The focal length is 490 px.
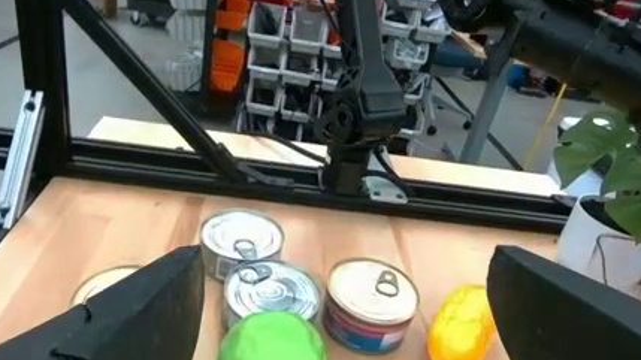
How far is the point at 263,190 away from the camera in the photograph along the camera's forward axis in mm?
602

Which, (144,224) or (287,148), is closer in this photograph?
(144,224)

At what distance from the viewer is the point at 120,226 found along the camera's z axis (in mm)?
509

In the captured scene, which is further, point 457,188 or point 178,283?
point 457,188

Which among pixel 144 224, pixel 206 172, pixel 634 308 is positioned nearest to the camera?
pixel 634 308

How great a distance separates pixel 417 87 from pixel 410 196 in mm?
1755

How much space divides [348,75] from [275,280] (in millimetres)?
248

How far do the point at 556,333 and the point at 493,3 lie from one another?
0.363m

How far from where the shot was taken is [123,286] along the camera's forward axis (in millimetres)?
80

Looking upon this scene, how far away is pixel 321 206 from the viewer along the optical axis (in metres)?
0.618

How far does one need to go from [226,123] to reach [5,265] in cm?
214.6

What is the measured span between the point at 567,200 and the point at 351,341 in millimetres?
460

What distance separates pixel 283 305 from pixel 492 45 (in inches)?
10.92

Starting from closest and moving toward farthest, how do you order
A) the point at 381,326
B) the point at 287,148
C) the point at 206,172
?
the point at 381,326 → the point at 206,172 → the point at 287,148

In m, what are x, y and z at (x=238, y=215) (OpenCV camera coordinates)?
(-0.088, 0.038, 0.510)

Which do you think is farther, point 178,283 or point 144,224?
point 144,224

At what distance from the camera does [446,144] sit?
2781 mm

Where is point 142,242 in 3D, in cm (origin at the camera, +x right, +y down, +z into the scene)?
(-18.6, 6.6, 49.5)

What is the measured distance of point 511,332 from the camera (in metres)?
0.096

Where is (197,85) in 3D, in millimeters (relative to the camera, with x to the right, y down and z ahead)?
(-674, -516, 2613)

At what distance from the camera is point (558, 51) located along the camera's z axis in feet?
1.212

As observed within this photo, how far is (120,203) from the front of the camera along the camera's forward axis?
21.36 inches

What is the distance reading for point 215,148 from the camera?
0.582 meters
